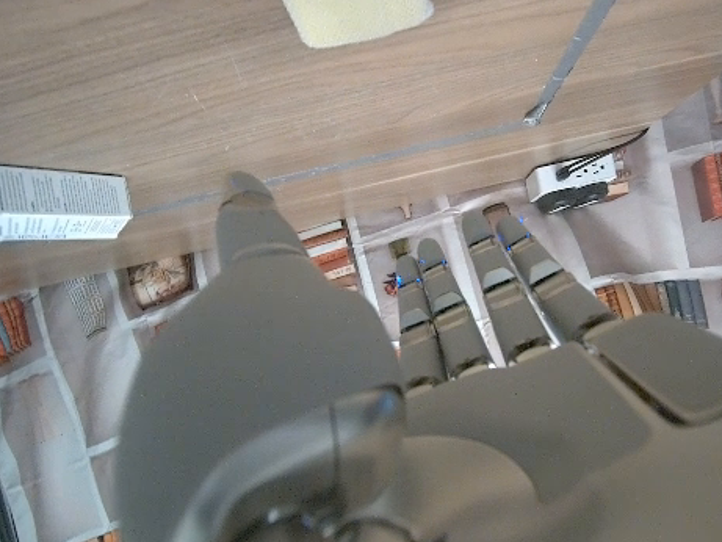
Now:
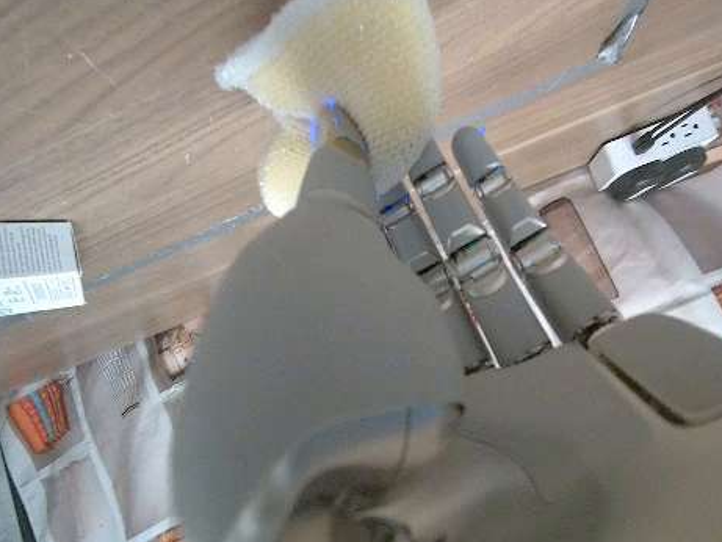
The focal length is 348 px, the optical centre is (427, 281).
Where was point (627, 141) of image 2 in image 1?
[552, 169]
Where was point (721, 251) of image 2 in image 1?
[607, 262]
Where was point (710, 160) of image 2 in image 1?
[611, 193]
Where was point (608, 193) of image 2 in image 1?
[536, 205]
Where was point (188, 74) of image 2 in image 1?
[251, 108]
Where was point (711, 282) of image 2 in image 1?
[595, 284]
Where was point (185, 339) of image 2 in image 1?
[158, 275]
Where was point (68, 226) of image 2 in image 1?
[123, 180]
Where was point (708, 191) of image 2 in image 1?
[607, 216]
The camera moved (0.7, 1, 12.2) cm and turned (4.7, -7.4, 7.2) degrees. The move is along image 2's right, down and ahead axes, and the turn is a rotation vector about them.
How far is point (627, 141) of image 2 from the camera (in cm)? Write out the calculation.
Same point in image 1: (552, 169)
Lens distortion: small, but non-square pixels can throw off triangulation
Depth ≈ 47.1 cm
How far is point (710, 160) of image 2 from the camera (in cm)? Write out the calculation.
Same point in image 1: (611, 193)
Lens distortion: small, but non-square pixels can throw off triangulation
Depth ≈ 50.9 cm
